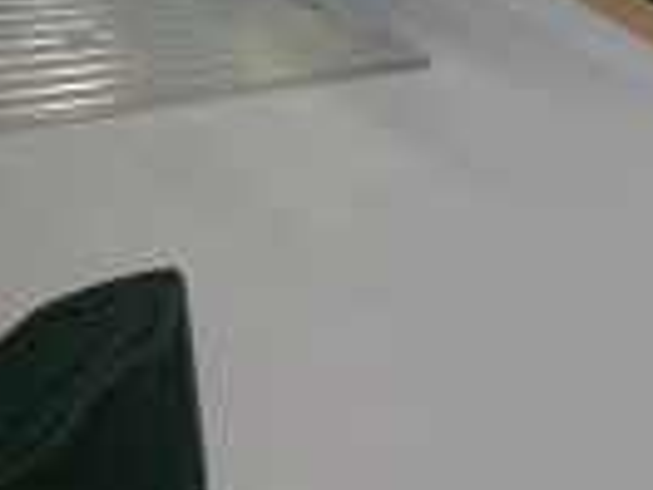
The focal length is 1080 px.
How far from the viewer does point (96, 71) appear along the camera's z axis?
0.381m

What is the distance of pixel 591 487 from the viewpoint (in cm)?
25.5

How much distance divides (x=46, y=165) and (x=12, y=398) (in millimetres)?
267

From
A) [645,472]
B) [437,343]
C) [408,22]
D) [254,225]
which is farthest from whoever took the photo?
[408,22]

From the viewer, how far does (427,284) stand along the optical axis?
31.3 centimetres

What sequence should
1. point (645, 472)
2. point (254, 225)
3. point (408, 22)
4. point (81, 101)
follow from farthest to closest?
1. point (408, 22)
2. point (81, 101)
3. point (254, 225)
4. point (645, 472)

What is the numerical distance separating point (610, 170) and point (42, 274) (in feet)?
0.662

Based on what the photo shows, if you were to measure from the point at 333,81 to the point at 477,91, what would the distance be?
0.191 feet

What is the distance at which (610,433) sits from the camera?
0.271 metres

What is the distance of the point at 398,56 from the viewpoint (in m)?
0.434

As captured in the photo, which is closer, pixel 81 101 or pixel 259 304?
pixel 259 304

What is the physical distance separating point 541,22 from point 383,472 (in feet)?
0.993

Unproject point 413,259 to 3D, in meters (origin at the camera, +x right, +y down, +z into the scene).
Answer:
(0.027, 0.004, 0.323)

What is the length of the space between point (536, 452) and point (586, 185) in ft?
0.465

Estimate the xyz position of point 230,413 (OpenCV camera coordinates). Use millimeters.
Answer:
(-21, 39, 261)

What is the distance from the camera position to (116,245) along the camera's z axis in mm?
309

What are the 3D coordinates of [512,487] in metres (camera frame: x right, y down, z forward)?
(0.044, 0.058, 0.253)

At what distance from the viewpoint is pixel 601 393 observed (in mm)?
285

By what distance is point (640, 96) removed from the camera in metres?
0.446

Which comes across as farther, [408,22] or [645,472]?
[408,22]

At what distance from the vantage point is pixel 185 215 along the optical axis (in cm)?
32.5

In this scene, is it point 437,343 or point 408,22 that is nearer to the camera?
point 437,343

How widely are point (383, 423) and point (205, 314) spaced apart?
0.186 feet
